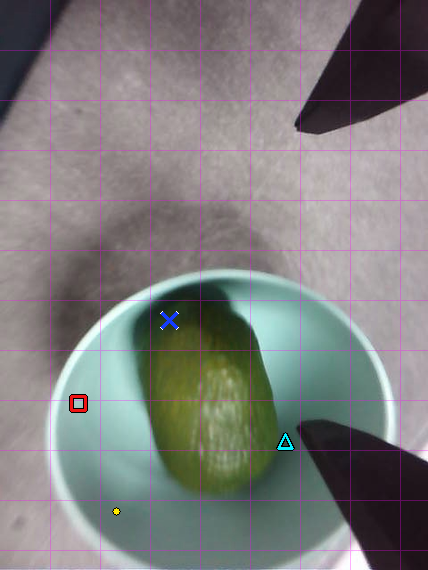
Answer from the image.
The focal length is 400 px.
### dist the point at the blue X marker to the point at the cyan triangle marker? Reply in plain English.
Straight-line distance, the point at the blue X marker to the point at the cyan triangle marker: 8.1 cm.

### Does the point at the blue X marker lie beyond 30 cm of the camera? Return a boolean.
False

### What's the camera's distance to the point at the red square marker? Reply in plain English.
Measured from the camera, the point at the red square marker is 14.6 cm away.

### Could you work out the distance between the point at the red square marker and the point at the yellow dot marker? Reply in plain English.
In the real scene, the point at the red square marker and the point at the yellow dot marker are separated by 4.4 cm, point to point.

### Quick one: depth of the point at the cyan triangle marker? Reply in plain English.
Relative to the camera, the point at the cyan triangle marker sits at a depth of 18.2 cm.

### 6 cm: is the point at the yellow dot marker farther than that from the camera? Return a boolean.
True

